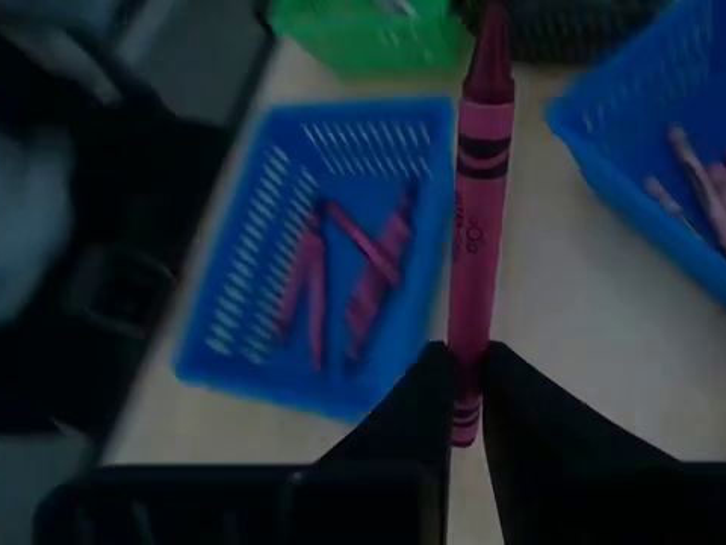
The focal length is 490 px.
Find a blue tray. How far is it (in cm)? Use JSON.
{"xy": [342, 152], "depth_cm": 28.6}
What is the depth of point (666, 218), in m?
0.18
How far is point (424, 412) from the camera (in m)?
0.07
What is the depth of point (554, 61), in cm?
28.6
